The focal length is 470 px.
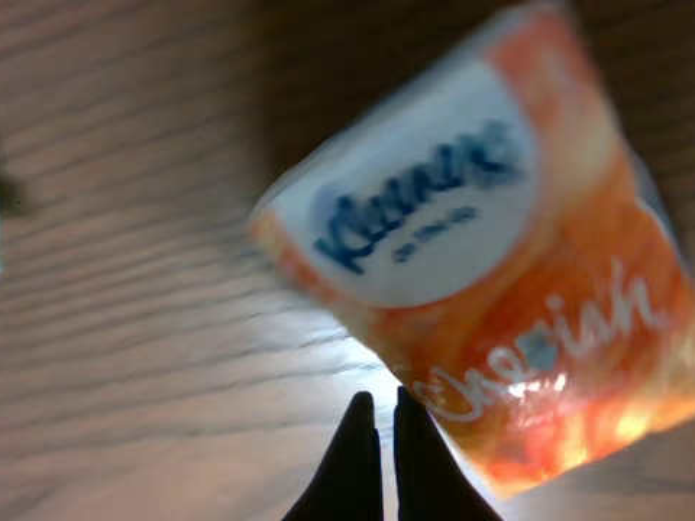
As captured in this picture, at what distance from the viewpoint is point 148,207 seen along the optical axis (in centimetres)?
10.1

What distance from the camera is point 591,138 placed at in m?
0.074

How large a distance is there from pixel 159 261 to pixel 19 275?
34 millimetres

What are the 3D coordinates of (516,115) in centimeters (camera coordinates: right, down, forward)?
(2.6, -2.3, 7.1)

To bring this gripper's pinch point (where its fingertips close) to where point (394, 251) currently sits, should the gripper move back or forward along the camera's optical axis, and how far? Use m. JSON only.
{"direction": "back", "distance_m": 0.017}

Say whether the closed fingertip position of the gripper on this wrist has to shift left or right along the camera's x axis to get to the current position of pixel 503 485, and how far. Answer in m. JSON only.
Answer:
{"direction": "right", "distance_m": 0.025}

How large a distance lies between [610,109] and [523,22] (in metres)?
0.025

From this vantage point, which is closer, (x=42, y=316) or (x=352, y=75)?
(x=352, y=75)

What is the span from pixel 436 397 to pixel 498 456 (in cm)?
1.8

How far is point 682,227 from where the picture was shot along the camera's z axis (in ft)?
0.297

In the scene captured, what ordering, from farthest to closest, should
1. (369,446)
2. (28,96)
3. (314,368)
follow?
(314,368) > (28,96) > (369,446)

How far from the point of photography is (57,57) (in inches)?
3.55

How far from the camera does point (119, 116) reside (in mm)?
94

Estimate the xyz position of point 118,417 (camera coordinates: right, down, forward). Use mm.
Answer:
(-61, 42, 128)

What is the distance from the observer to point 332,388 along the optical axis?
11.6 cm

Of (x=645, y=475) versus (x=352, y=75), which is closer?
(x=352, y=75)

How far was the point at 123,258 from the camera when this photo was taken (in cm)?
10.7

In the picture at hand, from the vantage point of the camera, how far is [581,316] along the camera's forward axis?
79 mm

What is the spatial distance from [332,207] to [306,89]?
0.025 metres

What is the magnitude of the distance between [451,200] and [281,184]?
36mm

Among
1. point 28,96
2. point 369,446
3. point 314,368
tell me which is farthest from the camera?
point 314,368

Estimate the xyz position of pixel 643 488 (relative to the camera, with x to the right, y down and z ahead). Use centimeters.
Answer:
(8.0, 6.1, 12.1)

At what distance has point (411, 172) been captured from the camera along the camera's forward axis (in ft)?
0.244

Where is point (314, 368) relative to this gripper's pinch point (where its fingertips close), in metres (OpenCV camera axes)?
(-0.013, -0.008, 0.020)

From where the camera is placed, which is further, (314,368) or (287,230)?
(314,368)

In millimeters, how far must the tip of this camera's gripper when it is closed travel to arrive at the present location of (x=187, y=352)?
51

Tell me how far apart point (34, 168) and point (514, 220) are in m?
0.096
